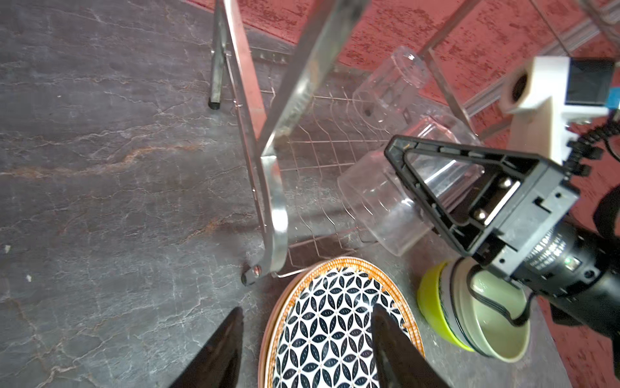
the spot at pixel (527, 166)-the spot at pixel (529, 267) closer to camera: spot at pixel (527, 166)
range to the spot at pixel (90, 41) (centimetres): 27
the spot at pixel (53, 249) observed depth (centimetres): 19
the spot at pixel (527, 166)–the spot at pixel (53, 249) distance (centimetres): 36
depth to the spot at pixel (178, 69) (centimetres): 31
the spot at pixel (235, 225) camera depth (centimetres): 27
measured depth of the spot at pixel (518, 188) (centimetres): 12
